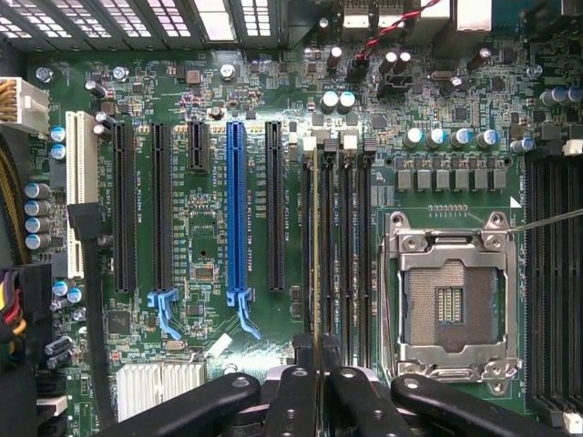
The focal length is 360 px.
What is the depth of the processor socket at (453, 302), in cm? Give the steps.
Real span ≈ 7.7 cm
Endpoints: (381, 304), (516, 302)
Apparent span = sqrt((516 - 381)^2 + (304 - 302)^2) = 135 px
Distance from the camera = focal length * real span / apparent span = 360 * 7.7 / 135 = 20.5 cm
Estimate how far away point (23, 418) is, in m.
0.168
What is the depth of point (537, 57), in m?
0.202
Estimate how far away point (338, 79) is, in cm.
20.1
